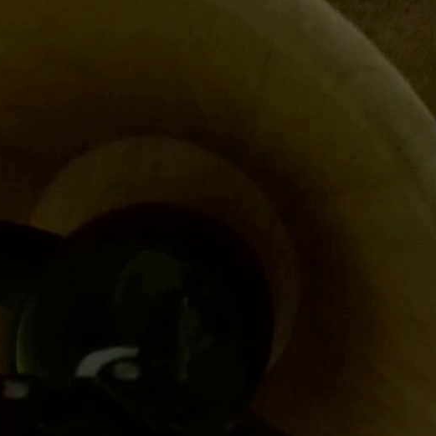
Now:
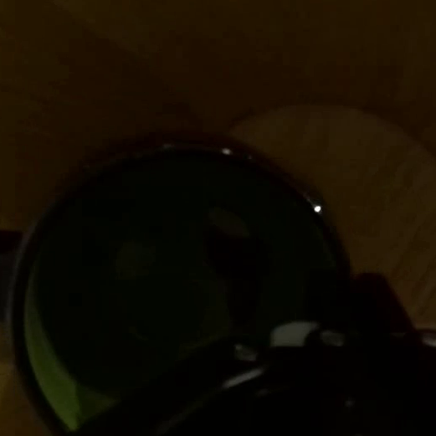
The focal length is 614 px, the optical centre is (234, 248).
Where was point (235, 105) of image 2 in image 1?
[68, 140]
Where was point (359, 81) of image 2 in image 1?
[174, 117]
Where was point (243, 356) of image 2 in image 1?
on the gripper
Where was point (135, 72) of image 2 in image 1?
out of view
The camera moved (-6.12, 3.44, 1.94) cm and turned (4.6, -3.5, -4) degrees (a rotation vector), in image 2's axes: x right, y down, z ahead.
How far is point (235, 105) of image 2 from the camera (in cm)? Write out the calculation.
Match in image 1: (68, 140)
Lens distortion: small
Without the rotation = (68, 140) rotated by (-4.6, 3.5, 4) degrees = (115, 182)
Disparity in x = 115 - 235 = -120 px
Pixels from centre = 115 - 234 = -119 px
Depth = (focal length × move right - pixels from centre × move ahead) / disparity = (614 × (-6.12) - (-119) × 1.94) / (-120) = (-3757.68 - (-230.86)) / (-120) = -3526.82 / (-120) = 29.4 cm
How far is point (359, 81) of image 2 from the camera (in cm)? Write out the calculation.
Match in image 1: (174, 117)
Lens distortion: small
Without the rotation = (174, 117) rotated by (-4.6, 3.5, 4) degrees = (220, 166)
Disparity in x = 220 - 359 = -139 px
Pixels from centre = 220 - 234 = -14 px
Depth = (focal length × move right - pixels from centre × move ahead) / disparity = (614 × (-6.12) - (-14) × 1.94) / (-139) = (-3757.68 - (-27.16)) / (-139) = -3730.52 / (-139) = 26.8 cm
